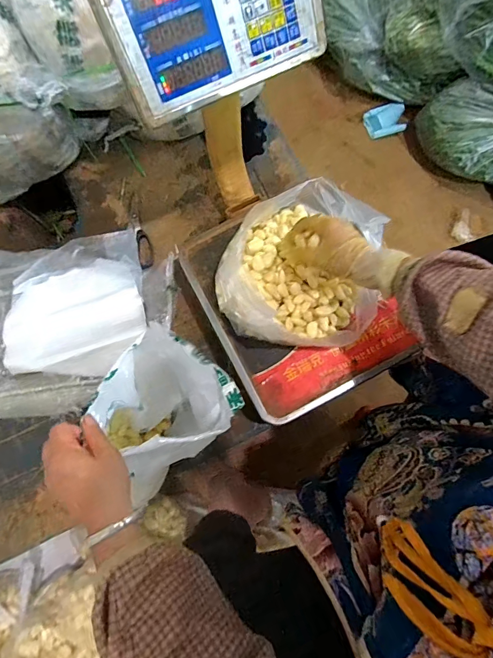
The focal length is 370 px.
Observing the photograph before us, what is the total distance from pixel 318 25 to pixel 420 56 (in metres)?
0.557

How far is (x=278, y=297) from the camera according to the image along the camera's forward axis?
552 mm

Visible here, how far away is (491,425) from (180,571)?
377 mm

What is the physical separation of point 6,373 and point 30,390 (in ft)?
0.180

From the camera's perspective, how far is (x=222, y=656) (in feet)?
0.968

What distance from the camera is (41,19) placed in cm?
48.8

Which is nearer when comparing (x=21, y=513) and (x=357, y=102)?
(x=21, y=513)

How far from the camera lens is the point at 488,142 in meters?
0.839

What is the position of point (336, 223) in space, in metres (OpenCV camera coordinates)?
(0.116, -0.136, 0.481)

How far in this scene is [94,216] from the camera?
2.395ft

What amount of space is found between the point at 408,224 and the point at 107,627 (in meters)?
0.936

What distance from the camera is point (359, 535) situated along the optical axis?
1.454ft

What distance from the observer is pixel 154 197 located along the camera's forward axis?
735mm

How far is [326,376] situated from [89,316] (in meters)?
0.412

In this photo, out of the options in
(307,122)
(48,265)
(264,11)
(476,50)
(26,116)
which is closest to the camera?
(264,11)

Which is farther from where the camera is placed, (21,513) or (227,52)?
(21,513)

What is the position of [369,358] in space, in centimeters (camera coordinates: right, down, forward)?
(18.8, 4.4, 57.2)

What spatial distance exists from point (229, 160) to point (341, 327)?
1.118 feet

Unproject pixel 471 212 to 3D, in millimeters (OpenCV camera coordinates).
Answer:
(538, -278, 894)

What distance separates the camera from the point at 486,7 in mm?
719

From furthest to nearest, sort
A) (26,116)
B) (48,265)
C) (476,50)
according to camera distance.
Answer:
(476,50)
(48,265)
(26,116)

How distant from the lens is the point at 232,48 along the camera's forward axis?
1.388 feet

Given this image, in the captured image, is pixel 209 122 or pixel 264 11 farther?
pixel 209 122
